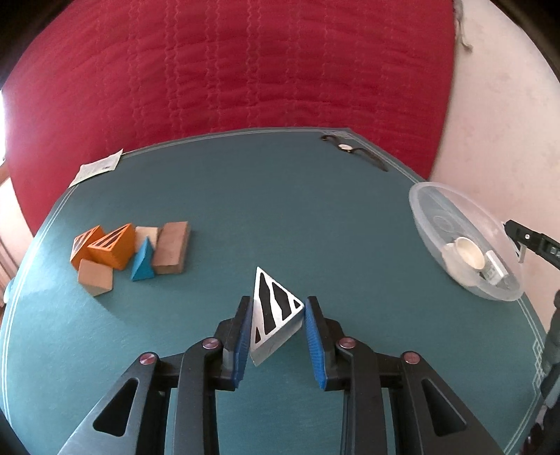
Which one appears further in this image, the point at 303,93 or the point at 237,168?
the point at 303,93

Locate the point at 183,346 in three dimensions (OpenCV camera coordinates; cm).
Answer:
(-7.3, 7.4, 13.6)

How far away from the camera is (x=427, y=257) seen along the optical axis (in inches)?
8.32

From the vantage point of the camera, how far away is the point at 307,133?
479 millimetres

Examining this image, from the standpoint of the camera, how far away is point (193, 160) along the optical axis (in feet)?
1.17

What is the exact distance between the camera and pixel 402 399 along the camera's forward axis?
0.168ft

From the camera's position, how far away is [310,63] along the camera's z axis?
0.41 metres

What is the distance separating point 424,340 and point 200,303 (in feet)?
0.63

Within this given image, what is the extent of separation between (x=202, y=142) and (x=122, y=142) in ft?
0.81

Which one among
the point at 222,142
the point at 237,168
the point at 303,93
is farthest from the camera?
the point at 303,93

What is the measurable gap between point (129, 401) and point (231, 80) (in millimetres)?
590

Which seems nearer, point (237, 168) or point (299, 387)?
point (299, 387)

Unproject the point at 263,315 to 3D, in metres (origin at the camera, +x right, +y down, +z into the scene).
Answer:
(-0.009, 0.035, 0.104)

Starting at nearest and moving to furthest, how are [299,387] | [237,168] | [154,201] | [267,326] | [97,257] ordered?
1. [267,326]
2. [299,387]
3. [97,257]
4. [154,201]
5. [237,168]

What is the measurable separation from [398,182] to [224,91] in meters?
0.45

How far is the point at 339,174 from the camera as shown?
333mm

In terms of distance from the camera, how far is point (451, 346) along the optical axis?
0.444 feet

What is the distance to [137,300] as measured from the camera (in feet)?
0.52

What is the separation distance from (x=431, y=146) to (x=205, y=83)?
859 millimetres

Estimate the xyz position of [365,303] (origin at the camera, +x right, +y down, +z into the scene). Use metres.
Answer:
(0.071, 0.048, 0.170)

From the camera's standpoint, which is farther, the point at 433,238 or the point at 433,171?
the point at 433,171

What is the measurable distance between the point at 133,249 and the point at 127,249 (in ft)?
0.03

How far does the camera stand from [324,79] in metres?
0.45
